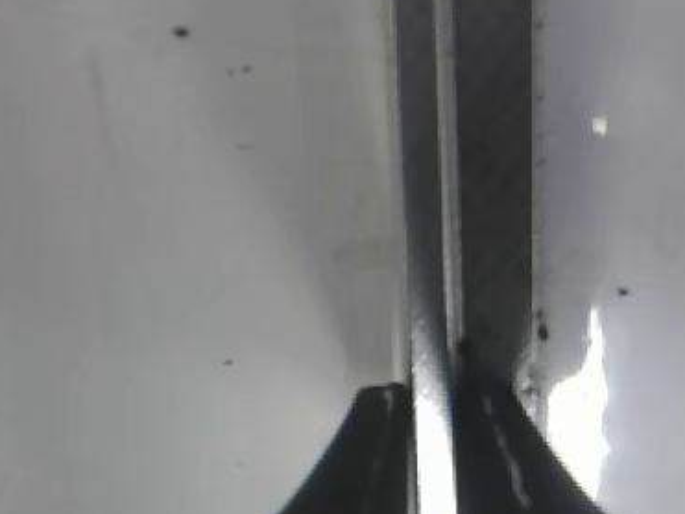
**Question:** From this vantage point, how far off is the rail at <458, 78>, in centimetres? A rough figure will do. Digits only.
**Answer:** 11

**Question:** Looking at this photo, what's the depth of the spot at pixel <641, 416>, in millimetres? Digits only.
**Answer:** 131

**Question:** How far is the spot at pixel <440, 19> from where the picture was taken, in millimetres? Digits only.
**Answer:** 108

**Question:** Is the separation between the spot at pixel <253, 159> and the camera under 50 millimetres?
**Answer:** No.

